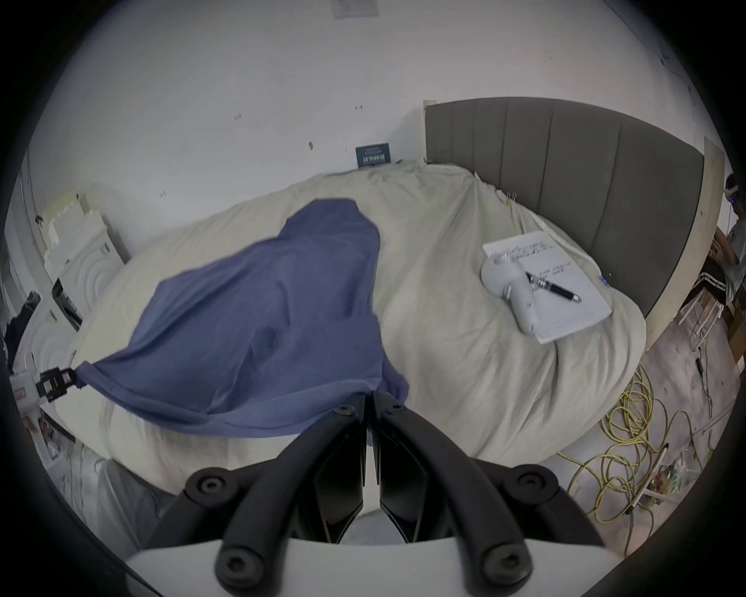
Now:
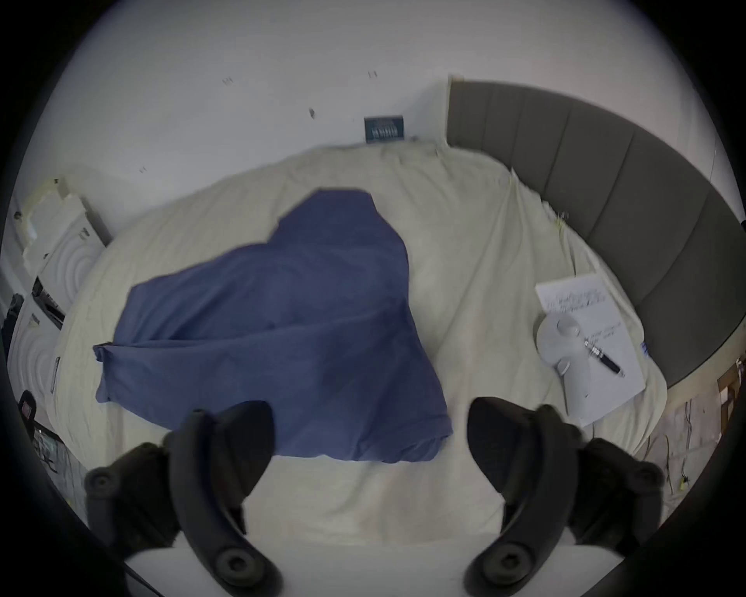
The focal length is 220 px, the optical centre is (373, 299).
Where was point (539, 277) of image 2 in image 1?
[488, 239]
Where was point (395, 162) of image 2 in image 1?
[378, 180]
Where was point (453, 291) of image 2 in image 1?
[411, 252]
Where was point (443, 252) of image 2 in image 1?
[406, 231]
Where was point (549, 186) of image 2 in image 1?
[502, 176]
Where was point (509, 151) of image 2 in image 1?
[472, 158]
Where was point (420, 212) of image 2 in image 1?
[393, 209]
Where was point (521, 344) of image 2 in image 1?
[468, 281]
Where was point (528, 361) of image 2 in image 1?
[475, 291]
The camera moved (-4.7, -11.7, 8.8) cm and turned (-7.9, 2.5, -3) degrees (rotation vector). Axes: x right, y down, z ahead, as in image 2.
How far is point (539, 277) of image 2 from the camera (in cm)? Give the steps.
Match in image 1: (488, 239)
Lens distortion: too large to triangulate
Estimated depth ≈ 26.9 cm
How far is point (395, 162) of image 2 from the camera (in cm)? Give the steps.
Match in image 1: (378, 180)
Lens distortion: too large to triangulate
Estimated depth ≈ 52.2 cm
